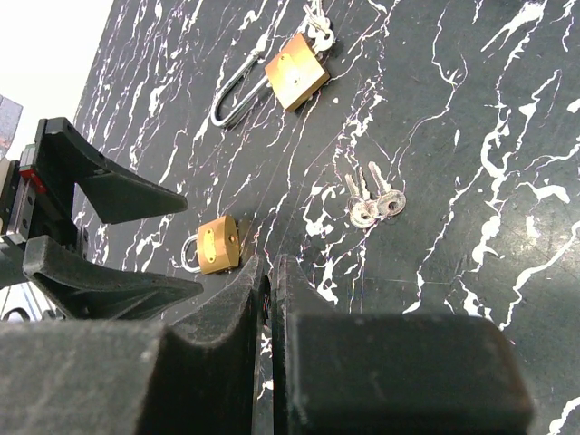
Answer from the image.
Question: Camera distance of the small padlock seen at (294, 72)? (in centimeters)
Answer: 29.5 centimeters.

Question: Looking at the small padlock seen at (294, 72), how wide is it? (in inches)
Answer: 1.8 inches.

